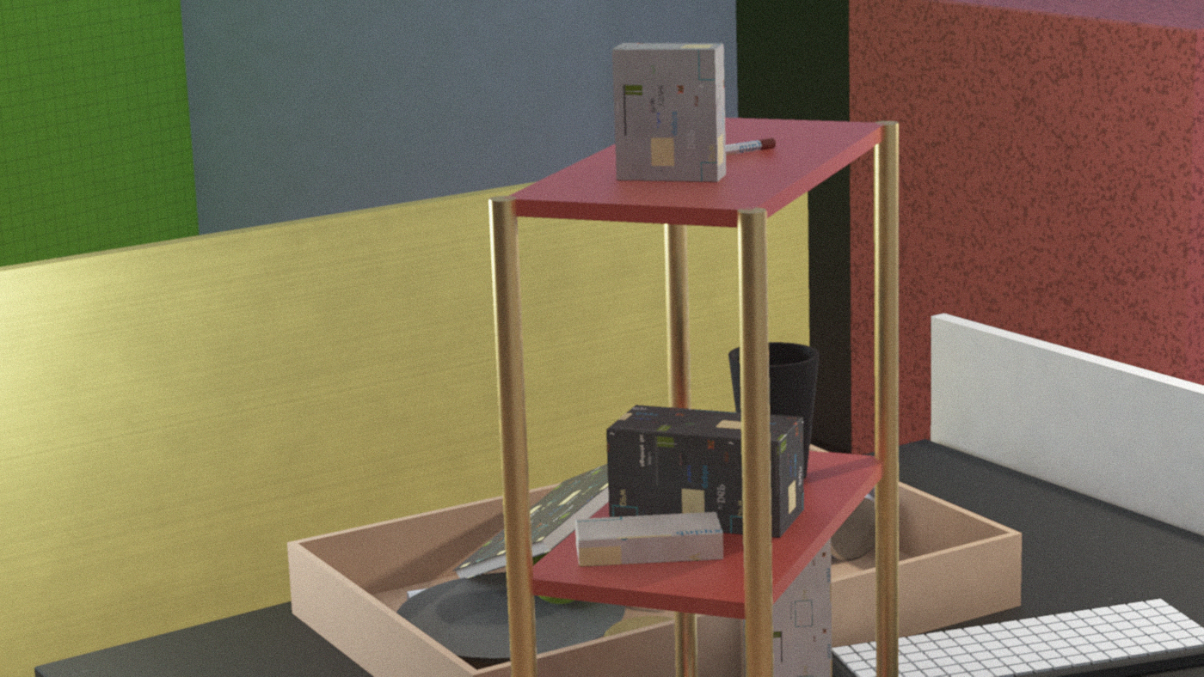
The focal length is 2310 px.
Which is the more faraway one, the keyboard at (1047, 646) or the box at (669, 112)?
keyboard

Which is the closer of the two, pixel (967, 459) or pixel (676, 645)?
pixel (676, 645)

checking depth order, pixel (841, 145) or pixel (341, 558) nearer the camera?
pixel (841, 145)

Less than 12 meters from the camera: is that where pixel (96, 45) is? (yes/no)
Yes

